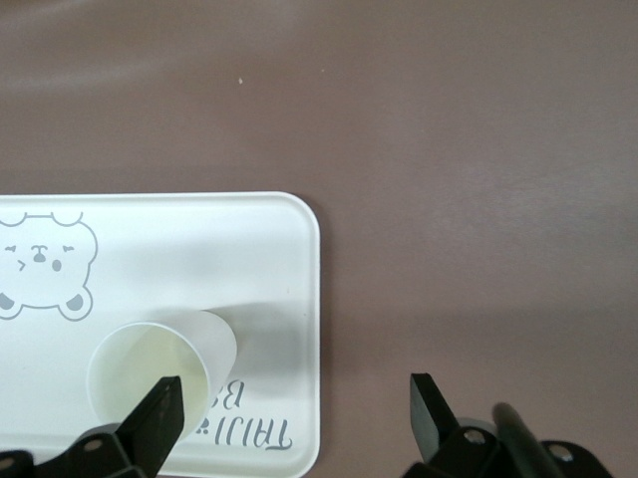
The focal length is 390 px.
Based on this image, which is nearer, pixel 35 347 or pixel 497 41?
pixel 497 41

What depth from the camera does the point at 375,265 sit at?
11.61 inches

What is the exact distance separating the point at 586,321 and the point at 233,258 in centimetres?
26.8

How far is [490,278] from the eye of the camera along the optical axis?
11.28 inches

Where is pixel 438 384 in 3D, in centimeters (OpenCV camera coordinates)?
(8.9, 11.0, 29.1)

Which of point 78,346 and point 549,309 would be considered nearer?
point 549,309

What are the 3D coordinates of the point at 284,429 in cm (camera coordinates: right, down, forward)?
(-2.9, 14.8, 30.0)

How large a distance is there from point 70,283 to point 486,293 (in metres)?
0.333

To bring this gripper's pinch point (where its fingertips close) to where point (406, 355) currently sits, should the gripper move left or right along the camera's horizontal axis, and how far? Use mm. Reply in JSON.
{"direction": "right", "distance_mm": 75}

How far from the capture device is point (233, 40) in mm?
303

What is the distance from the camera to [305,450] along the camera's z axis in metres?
0.297

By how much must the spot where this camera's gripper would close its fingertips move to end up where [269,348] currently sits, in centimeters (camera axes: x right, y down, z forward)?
(-2.9, 2.4, 13.7)

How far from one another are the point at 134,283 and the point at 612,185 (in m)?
0.373

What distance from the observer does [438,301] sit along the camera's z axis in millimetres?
291

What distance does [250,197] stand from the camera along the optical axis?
29.8cm

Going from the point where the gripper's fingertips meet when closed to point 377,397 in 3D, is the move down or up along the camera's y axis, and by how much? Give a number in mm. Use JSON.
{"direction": "down", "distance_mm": 61}

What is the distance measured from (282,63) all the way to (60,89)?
18.8cm

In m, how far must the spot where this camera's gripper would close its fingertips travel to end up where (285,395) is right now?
0.150

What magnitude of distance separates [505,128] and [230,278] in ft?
0.778

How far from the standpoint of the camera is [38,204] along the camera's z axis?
0.317m

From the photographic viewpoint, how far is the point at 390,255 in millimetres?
294

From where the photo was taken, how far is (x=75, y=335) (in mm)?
318

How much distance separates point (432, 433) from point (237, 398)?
22.2cm

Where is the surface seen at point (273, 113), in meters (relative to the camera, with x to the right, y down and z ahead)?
(-0.037, -0.100, 0.301)
